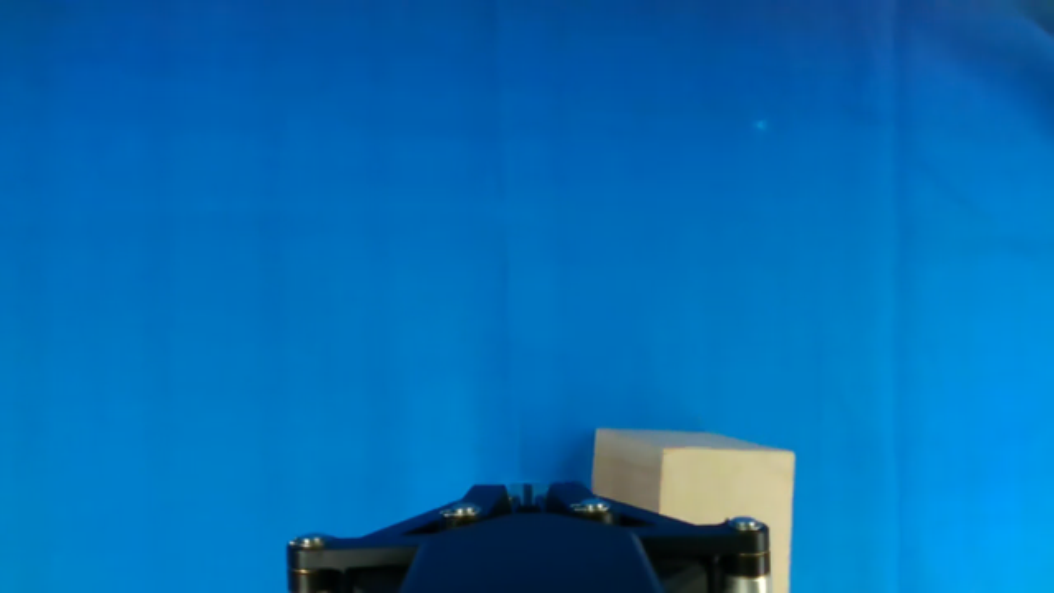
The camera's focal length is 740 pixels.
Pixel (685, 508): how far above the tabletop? 5.9 cm
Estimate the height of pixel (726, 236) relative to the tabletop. 0.0 cm
